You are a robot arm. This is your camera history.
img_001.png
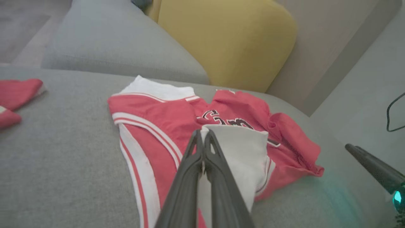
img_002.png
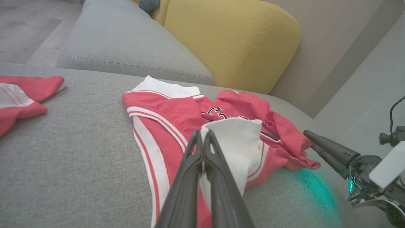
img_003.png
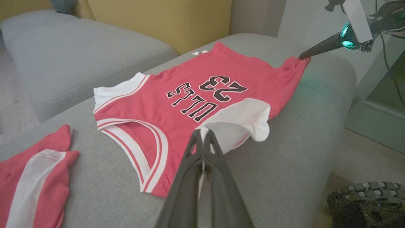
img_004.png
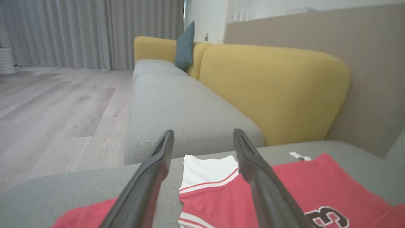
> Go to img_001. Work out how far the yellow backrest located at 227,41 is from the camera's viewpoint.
approximately 64.0 centimeters
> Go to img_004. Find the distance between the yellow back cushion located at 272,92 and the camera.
approximately 68.1 centimeters
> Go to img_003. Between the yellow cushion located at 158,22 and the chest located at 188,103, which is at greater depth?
the yellow cushion
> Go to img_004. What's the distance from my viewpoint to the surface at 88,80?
approximately 221.7 centimeters
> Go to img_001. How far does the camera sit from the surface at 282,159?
approximately 26.6 centimeters
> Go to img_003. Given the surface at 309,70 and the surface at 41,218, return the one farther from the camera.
the surface at 309,70
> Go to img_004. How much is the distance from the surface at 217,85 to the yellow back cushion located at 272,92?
approximately 55.1 centimeters
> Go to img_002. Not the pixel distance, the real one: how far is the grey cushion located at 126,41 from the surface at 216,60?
approximately 39.3 centimeters
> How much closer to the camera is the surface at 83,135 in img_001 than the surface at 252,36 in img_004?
109.0 centimeters
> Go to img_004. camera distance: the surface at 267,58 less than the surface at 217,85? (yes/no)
yes
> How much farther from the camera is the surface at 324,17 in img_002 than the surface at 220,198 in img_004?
36.5 centimeters
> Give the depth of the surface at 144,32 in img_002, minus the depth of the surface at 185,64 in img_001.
13.2 centimeters
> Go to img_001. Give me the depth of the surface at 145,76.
approximately 51.1 centimeters
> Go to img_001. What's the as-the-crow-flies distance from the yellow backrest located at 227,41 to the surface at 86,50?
approximately 50.3 centimeters
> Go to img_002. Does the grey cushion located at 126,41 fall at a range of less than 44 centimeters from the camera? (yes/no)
no
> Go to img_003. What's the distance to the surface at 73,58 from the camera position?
approximately 55.9 centimeters
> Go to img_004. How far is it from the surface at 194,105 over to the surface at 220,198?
approximately 51.8 centimeters
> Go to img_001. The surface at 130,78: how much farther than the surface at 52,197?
approximately 21.4 centimeters
